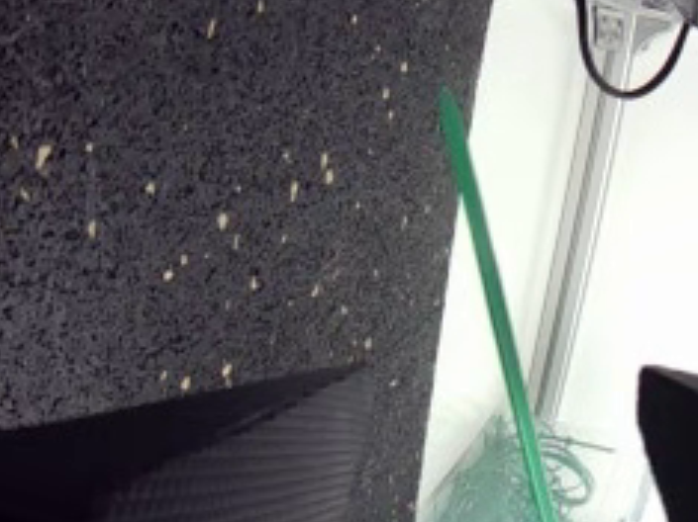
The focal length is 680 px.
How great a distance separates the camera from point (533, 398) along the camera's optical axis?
80.5 cm

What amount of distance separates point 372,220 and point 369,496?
18.4 cm

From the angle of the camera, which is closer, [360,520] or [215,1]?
[215,1]

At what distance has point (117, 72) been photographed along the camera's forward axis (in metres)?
0.166

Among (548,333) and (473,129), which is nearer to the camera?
(473,129)

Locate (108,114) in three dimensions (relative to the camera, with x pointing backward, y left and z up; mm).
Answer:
(-167, 65, 36)

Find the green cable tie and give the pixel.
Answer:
(494, 289)

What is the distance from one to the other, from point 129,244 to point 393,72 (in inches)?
5.95

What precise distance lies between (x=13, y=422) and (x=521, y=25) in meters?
0.406

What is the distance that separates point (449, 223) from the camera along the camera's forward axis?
39.6cm

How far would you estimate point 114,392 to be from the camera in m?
0.196

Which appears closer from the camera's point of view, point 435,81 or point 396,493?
point 435,81

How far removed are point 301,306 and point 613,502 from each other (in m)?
0.396

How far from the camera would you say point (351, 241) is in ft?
0.980

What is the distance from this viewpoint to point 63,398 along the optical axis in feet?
0.586

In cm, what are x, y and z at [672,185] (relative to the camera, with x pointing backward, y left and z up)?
(-68.0, -35.4, 8.2)

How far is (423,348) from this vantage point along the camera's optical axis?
16.27 inches

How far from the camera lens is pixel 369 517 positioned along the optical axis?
0.409 metres
